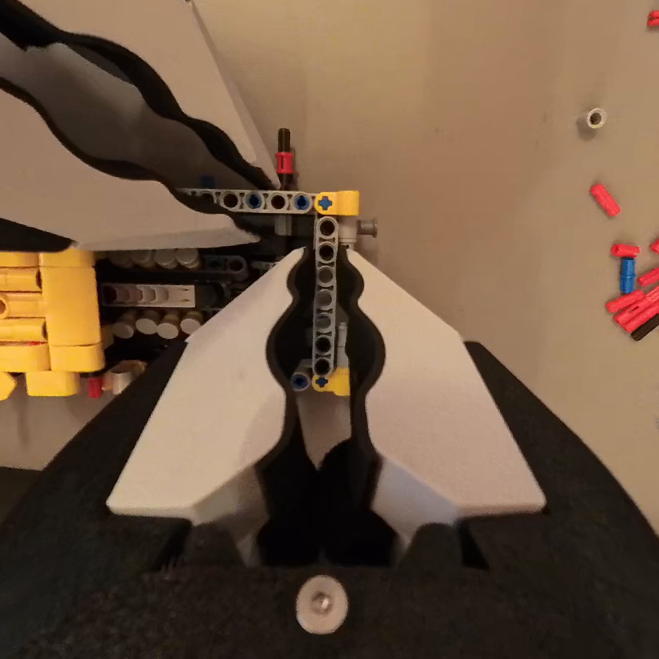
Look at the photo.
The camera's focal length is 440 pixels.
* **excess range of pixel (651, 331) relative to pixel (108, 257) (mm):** 49
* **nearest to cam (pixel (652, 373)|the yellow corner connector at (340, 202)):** yellow corner connector at (340, 202)
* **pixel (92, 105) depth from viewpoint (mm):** 172
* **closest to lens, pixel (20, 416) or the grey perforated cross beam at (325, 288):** grey perforated cross beam at (325, 288)
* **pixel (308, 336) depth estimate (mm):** 153
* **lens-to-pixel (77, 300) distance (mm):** 133
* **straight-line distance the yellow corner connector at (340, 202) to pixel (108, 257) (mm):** 82
